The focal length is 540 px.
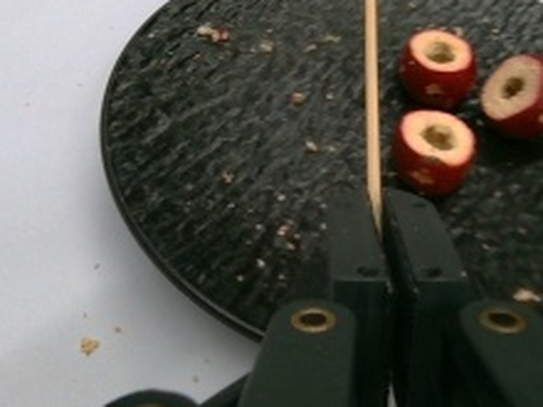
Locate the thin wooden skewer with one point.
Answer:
[368,45]

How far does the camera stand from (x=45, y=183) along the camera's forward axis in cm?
19.6

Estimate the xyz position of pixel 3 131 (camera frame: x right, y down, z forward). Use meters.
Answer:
(-0.099, -0.027, 0.210)

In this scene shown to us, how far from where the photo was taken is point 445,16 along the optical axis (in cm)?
24.2

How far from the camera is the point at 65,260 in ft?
0.583

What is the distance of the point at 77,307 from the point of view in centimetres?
16.8

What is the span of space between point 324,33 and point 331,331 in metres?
0.192

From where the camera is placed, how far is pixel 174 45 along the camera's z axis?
0.213m

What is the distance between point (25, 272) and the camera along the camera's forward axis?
0.175 metres

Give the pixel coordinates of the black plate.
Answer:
(169, 156)

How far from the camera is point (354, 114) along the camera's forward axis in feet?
0.684

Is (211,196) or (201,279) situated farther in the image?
(211,196)

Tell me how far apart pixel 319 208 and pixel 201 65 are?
0.078 meters

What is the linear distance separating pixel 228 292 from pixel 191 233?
0.079 feet

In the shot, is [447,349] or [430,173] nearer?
[447,349]

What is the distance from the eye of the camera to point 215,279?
0.151 metres

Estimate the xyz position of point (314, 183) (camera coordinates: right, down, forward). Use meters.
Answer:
(0.015, -0.007, 0.186)

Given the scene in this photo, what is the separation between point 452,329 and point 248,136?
0.457ft

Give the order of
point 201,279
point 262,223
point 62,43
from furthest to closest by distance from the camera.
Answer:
point 62,43 → point 262,223 → point 201,279
